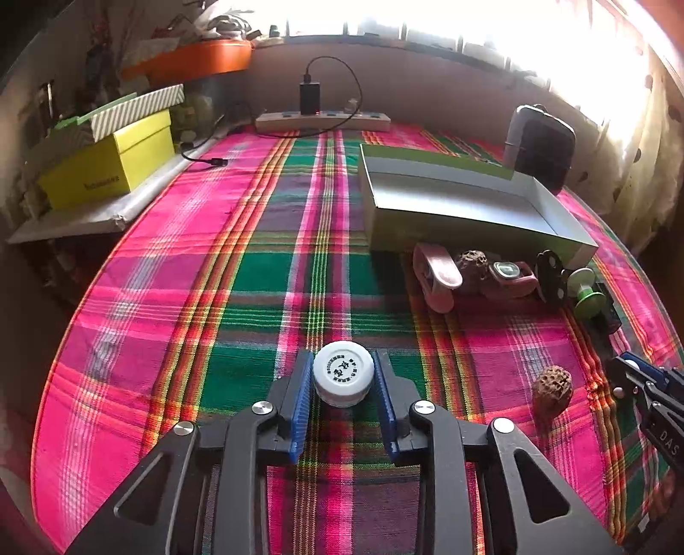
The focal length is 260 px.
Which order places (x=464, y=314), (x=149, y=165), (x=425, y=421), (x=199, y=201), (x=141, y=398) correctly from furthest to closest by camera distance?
(x=149, y=165) > (x=199, y=201) > (x=464, y=314) > (x=141, y=398) > (x=425, y=421)

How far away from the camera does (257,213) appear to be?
0.22 meters

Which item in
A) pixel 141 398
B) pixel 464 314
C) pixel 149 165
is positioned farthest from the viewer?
pixel 149 165

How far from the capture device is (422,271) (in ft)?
0.53

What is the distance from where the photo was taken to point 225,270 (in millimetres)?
169

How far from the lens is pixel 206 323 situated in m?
0.14

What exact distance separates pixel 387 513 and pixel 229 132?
60.3 cm

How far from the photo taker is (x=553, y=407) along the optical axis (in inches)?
3.65

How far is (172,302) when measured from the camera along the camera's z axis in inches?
5.83

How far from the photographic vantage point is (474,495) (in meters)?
0.08

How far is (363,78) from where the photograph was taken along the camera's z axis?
46.4 centimetres

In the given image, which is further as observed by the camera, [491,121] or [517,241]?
[491,121]

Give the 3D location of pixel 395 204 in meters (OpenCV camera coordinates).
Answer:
(0.050, -0.080, 0.232)

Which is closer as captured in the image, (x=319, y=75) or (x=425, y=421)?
(x=425, y=421)

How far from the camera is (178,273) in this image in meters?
0.17

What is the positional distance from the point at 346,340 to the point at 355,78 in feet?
2.01

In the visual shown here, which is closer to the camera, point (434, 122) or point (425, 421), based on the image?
point (425, 421)

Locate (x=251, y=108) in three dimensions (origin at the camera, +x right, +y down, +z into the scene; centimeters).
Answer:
(-22.3, -45.2, 51.0)

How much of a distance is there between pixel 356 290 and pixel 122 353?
15.9 cm

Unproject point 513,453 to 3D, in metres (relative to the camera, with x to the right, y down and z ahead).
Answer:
(0.048, 0.046, 0.051)

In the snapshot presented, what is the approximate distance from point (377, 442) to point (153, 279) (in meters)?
0.18

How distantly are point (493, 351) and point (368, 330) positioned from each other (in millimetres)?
77

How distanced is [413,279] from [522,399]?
0.10m
